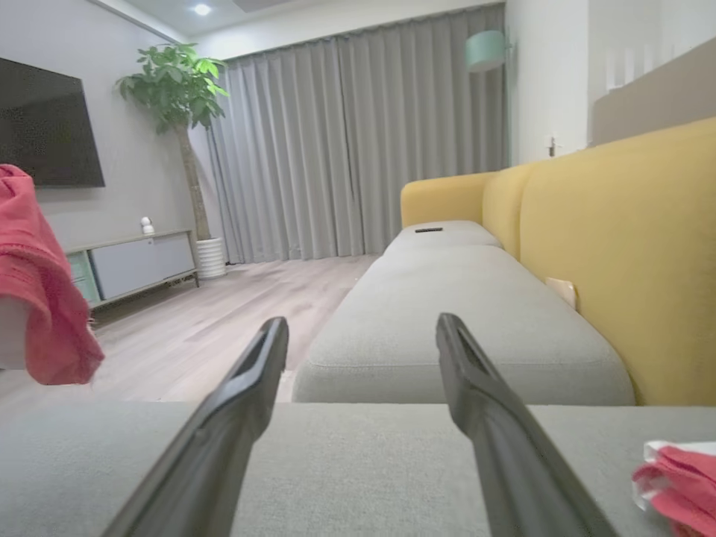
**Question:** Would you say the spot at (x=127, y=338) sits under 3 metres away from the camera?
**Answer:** Yes

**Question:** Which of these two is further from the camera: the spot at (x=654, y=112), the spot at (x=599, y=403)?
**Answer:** The spot at (x=654, y=112)

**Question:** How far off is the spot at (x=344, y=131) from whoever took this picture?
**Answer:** 3.74 metres

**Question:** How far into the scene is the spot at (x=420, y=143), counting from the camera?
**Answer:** 3.62 metres

